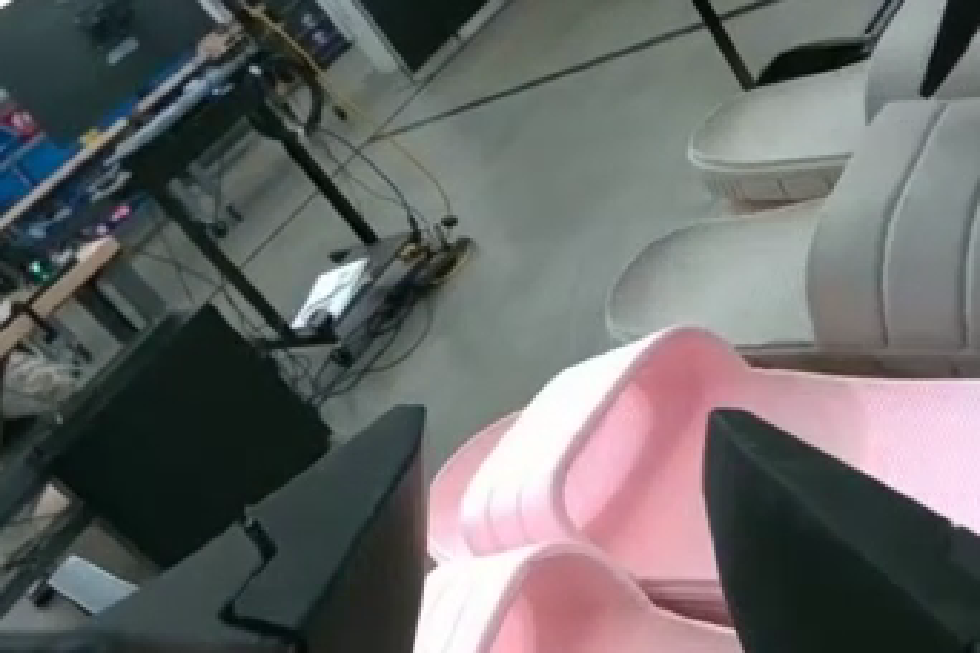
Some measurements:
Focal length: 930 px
the pink slides at (944,445) offset from gripper (L/R)	Right: 11.5 centimetres.
remaining stroke from fingertips to the pink slides at (944,445)	12.6 centimetres.
Cam view up-or-down from the gripper axis for the pink slides at (944,445)	Down.
